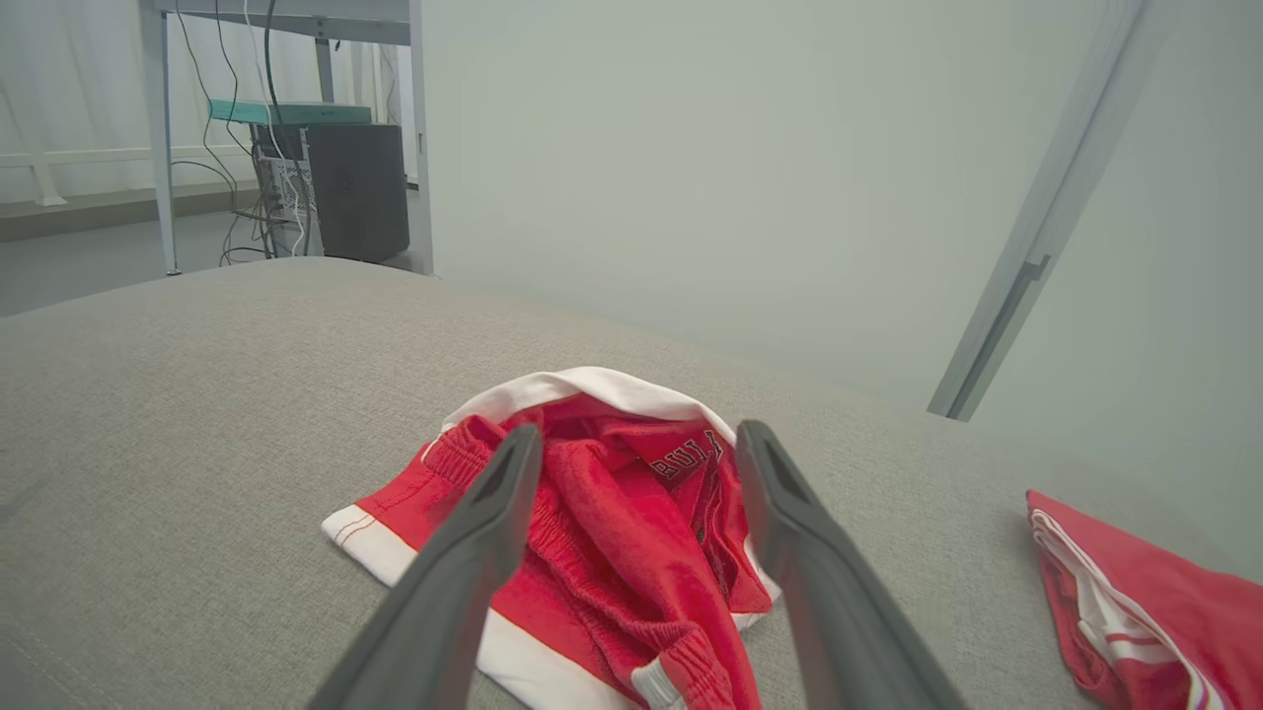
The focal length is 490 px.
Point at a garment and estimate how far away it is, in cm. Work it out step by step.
Position in the image: (629, 600)
Opposite edges: (487, 674), (715, 414)
Apparent size = sqrt((715 - 487)^2 + (674 - 414)^2) = 346 px
Real size ≈ 14.9 cm
Distance = focal length * real size / apparent size = 490 * 14.9 / 346 = 21.1 cm
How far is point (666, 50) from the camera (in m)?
0.694
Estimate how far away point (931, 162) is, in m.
0.633
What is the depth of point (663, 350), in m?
0.498
